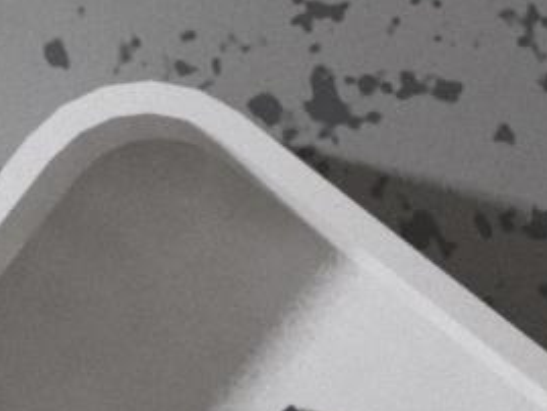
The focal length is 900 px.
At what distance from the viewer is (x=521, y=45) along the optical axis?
251 mm

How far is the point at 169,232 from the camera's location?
239 millimetres

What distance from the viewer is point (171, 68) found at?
0.807ft

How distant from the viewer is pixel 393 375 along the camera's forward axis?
0.781 feet
